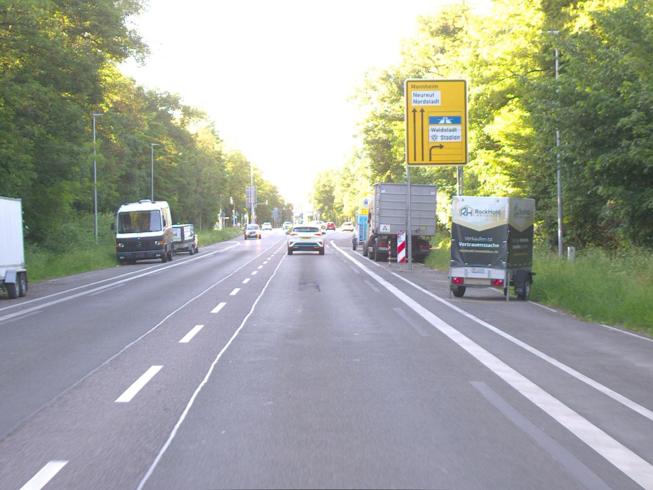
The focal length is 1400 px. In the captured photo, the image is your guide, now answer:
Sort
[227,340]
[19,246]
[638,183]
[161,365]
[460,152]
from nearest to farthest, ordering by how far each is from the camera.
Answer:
[161,365] < [227,340] < [19,246] < [638,183] < [460,152]

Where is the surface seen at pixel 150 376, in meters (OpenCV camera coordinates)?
(-1.78, 1.32, 14.18)

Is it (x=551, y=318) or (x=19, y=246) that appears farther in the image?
(x=19, y=246)

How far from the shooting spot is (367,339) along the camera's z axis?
19.2 metres

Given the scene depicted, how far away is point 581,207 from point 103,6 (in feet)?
85.9

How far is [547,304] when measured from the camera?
28.3 meters

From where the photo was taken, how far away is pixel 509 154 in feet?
234

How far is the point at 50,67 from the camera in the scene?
60.2m

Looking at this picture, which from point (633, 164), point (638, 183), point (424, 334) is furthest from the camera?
point (638, 183)

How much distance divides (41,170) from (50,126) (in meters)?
5.27

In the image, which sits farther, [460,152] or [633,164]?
[460,152]

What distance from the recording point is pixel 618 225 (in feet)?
163

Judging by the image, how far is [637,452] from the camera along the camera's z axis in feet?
32.0

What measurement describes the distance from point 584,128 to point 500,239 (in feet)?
48.2

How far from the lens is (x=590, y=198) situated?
49.9m

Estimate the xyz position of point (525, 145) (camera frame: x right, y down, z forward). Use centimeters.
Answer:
(907, -452, 6382)

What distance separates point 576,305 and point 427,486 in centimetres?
1855

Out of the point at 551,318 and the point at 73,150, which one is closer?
the point at 551,318

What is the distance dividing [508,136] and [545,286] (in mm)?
35704

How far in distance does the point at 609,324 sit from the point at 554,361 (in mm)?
7106

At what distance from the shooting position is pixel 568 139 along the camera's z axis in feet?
169

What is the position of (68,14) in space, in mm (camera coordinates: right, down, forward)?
(-12252, -10860, 66318)

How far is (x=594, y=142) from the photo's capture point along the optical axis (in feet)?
137
